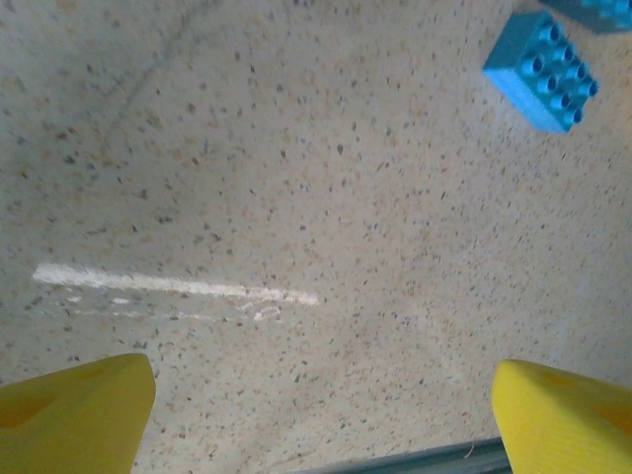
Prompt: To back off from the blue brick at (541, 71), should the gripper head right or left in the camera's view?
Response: Left.

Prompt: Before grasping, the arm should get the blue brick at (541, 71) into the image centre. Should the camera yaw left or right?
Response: Right.

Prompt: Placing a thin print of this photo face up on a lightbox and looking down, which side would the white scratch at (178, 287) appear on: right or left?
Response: Left.

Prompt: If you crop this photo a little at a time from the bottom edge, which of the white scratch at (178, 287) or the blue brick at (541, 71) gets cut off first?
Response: The white scratch.

